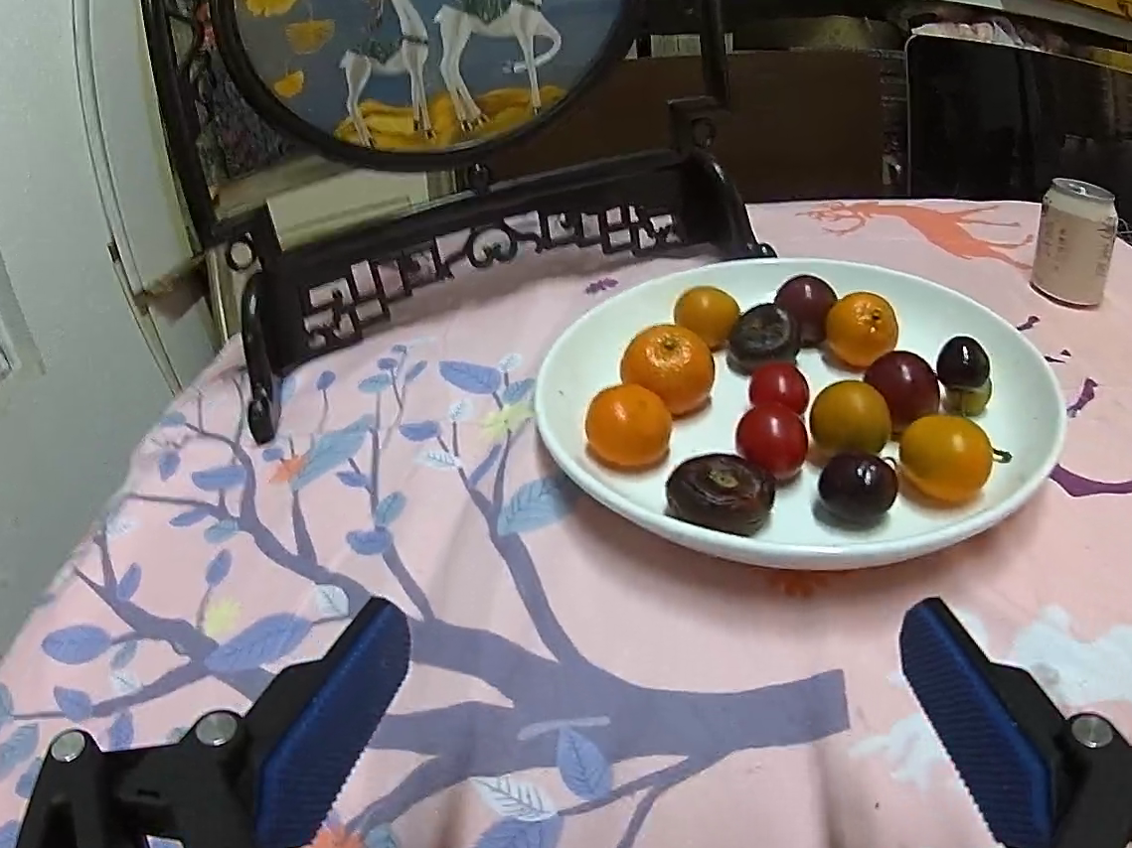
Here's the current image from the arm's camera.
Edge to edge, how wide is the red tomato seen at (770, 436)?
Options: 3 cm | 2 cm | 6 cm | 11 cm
3 cm
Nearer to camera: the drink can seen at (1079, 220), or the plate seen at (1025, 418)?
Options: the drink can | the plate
the plate
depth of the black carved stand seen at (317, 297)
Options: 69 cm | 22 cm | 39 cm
39 cm
